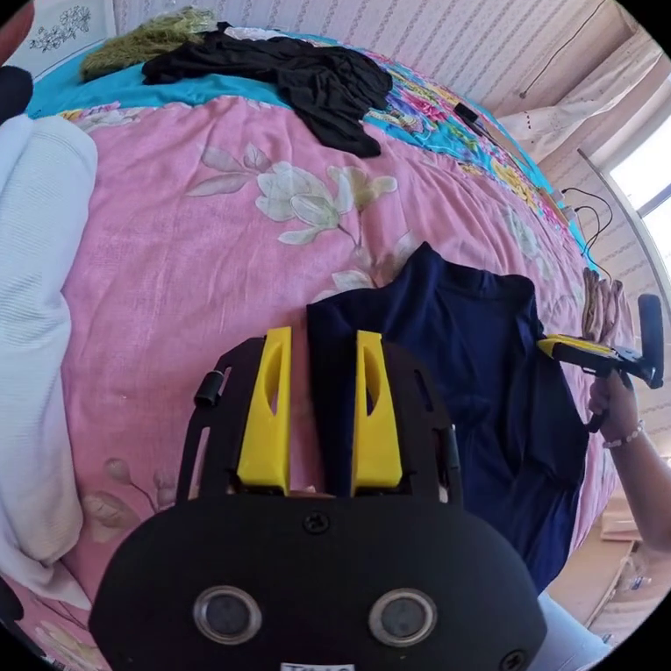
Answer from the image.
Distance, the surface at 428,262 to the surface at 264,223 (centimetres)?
Approx. 16.8 cm

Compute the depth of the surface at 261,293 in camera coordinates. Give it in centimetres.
Approx. 18.6 cm

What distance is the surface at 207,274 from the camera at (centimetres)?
Approx. 17.2 cm

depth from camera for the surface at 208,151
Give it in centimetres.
Approx. 20.0 cm

